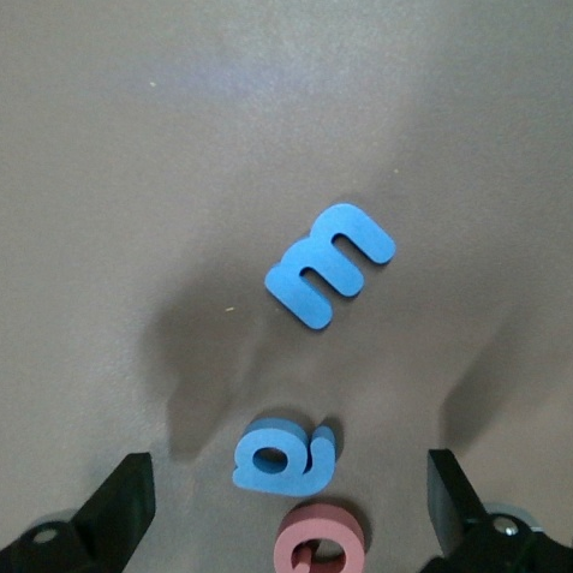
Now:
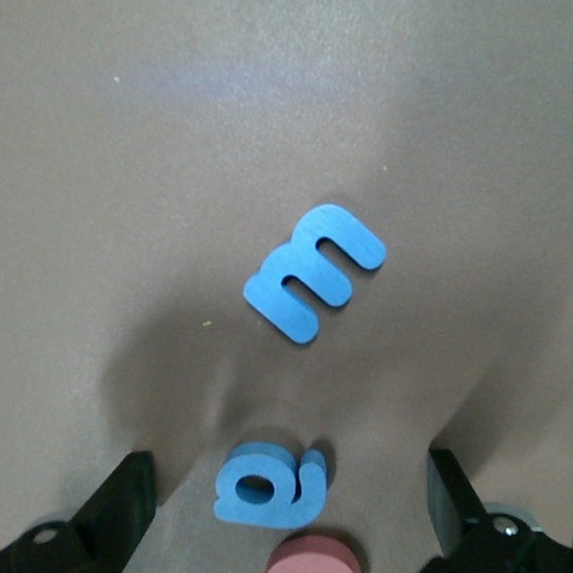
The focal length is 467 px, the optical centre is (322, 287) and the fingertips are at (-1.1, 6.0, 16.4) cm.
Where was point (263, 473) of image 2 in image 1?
[277, 445]
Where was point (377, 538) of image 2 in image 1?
[379, 508]
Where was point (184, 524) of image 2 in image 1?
[204, 491]
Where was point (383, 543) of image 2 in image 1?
[385, 512]
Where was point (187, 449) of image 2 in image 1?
[209, 423]
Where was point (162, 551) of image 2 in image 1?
[183, 515]
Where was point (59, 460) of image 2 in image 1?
[90, 431]
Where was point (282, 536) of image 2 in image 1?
[294, 502]
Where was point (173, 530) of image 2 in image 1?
[194, 496]
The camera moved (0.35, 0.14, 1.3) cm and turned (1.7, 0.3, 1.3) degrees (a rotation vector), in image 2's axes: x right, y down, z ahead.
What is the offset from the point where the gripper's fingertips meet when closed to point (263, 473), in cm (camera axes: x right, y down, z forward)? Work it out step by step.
In image 1: (277, 445)
Lens distortion: small
Corrected for the turn = (277, 445) rotated by (-1.7, -0.3, -1.3) degrees = (278, 462)
Disparity in x = 278 - 263 = 15 px
Pixels from centre = 278 - 322 = -44 px
Depth = (focal length · move right - pixels from centre · move ahead) / disparity = (467 · 0.35 - (-44) · 1.3) / 15 = (163.45 - (-57.2)) / 15 = 220.65 / 15 = 14.7 cm
Right of the camera = (x - centre x) · depth / focal length = (263 - 322) · 14.7 / 467 = -1.9 cm
Down from the camera = (y - centre y) · depth / focal length = (473 - 287) · 14.7 / 467 = 5.9 cm
Offset = (right, down, depth) - fingertips = (-1.9, 5.9, 14.7) - (-1.1, 6.0, 16.4) = (-0.8, -0.1, -1.7) cm
Would closing now pinch that exact spot? yes
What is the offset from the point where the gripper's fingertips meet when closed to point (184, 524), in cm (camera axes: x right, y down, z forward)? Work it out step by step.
In image 1: (204, 491)
Lens distortion: small
Corrected for the turn = (204, 491) rotated by (-1.7, -0.3, -1.3) degrees = (205, 511)
Disparity in x = 205 - 184 = 21 px
Pixels from centre = 205 - 322 = -117 px
Depth = (focal length · move right - pixels from centre · move ahead) / disparity = (467 · 0.35 - (-117) · 1.3) / 21 = (163.45 - (-152.1)) / 21 = 315.55 / 21 = 15.0 cm
Right of the camera = (x - centre x) · depth / focal length = (184 - 322) · 15.0 / 467 = -4.4 cm
Down from the camera = (y - centre y) · depth / focal length = (524 - 287) · 15.0 / 467 = 7.6 cm
Offset = (right, down, depth) - fingertips = (-4.4, 7.6, 15.0) - (-1.1, 6.0, 16.4) = (-3.3, 1.6, -1.4) cm
Would closing now pinch that exact spot? maybe
